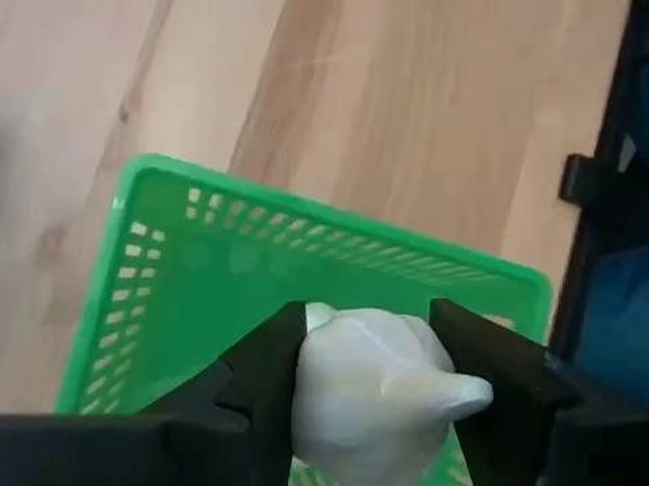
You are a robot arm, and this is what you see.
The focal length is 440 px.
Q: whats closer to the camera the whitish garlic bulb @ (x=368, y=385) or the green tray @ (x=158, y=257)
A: Pretty sure it's the whitish garlic bulb.
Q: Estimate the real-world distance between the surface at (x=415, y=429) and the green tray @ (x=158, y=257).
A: Approximately 12 cm.
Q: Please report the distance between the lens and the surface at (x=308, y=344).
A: Its depth is about 9 cm.
